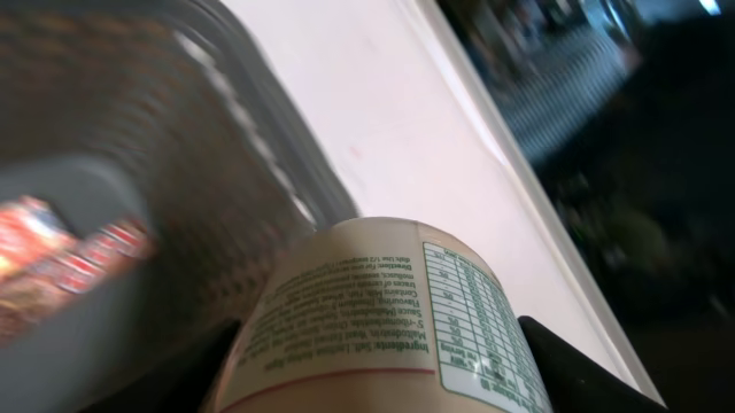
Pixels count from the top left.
> What's the camera's distance to the surface at (28, 390)?
(A) 31.9 centimeters (B) 17.0 centimeters
(A) 31.9 centimeters
> closer one? the surface at (440, 272) / the surface at (507, 244)
(A) the surface at (440, 272) (B) the surface at (507, 244)
(A) the surface at (440, 272)
> Please verify whether the lens is less than 86 centimeters from the surface at (110, 218).
(A) Yes (B) No
(A) Yes
> The surface at (28, 390) from the surface at (440, 272), distance?
(A) 82.6 centimeters (B) 42.1 centimeters (C) 161.9 centimeters
(B) 42.1 centimeters
> Say the depth of the surface at (339, 77).
(A) 57.4 centimeters (B) 26.9 centimeters
(A) 57.4 centimeters
> I want to know how far the surface at (642, 326) is from the camera.
(A) 77.7 centimeters (B) 361.9 centimeters (C) 36.0 centimeters (D) 167.7 centimeters
(D) 167.7 centimeters
> Looking at this photo, what's the depth of the surface at (550, 36)?
(A) 322.9 centimeters (B) 681.7 centimeters (C) 152.9 centimeters
(C) 152.9 centimeters
